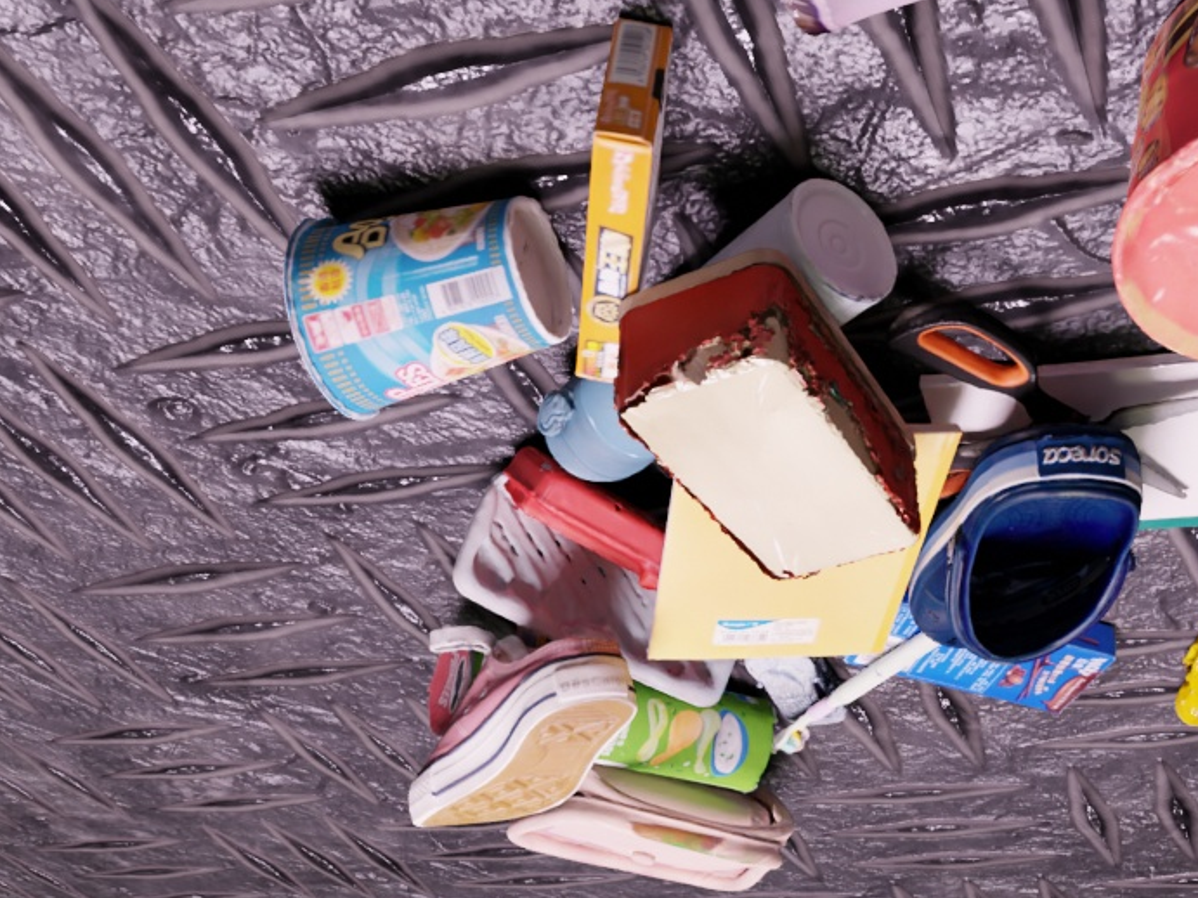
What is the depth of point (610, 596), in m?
0.902
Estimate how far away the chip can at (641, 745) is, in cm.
108.7
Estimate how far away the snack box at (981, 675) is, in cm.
103.4
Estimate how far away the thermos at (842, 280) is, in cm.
78.6
